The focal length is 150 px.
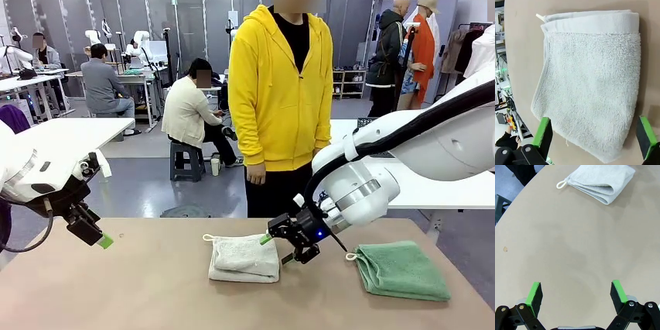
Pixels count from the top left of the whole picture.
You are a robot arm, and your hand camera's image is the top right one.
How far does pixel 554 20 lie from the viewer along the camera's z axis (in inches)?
8.96

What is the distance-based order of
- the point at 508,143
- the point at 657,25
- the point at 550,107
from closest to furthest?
the point at 657,25
the point at 550,107
the point at 508,143

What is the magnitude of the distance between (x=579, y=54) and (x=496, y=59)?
158.8 cm

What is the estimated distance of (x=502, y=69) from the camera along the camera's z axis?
208.5cm

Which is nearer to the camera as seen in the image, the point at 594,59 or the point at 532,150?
the point at 532,150

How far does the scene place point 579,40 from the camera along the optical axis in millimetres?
175

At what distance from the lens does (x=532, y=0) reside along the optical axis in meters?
0.32

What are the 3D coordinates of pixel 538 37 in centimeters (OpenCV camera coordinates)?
(-9.0, -10.1, 33.0)

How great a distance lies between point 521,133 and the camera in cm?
189.5

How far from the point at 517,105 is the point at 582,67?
67.3cm

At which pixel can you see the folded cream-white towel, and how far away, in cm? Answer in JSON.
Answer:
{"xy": [591, 89], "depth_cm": 18.1}

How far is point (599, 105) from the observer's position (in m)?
0.18

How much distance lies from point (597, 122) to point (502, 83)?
1.78 metres

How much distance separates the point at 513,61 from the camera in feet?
2.00

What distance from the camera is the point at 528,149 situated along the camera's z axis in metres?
0.09

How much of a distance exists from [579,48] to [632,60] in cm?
6.9

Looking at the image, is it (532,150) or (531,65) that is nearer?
(532,150)

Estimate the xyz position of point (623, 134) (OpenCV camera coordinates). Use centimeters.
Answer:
(4.9, 5.6, 15.4)
